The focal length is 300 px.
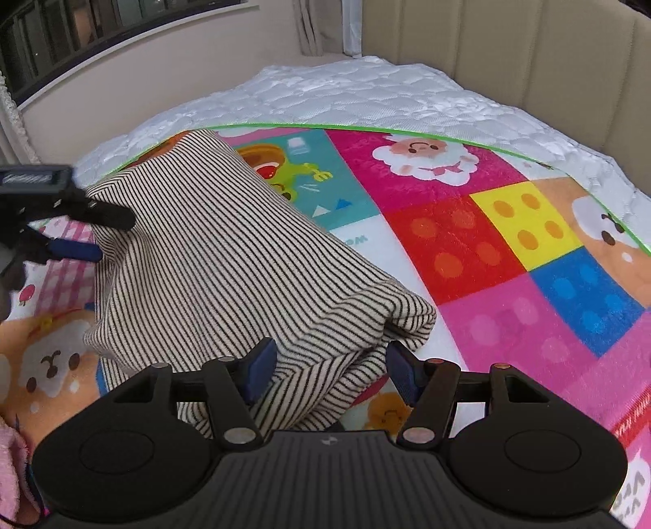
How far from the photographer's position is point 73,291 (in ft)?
0.767

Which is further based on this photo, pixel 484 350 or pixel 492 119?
pixel 492 119

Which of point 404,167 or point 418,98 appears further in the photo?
point 418,98

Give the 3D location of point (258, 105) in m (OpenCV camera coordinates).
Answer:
(-0.132, -0.319, 0.496)

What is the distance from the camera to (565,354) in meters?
0.162

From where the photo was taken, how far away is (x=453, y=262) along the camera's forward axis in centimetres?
22.4

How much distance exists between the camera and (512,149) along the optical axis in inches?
13.61

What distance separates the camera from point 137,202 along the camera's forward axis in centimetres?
22.7

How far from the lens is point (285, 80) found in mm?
561

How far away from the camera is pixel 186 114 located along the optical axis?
0.508m

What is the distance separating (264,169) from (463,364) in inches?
11.13

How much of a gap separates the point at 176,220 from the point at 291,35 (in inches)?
64.86

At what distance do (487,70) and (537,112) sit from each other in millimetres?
144

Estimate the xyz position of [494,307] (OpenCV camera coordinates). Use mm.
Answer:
(122, 23, 199)

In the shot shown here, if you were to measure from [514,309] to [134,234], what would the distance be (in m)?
0.294

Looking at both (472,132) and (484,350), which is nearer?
(484,350)

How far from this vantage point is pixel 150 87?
107.4cm
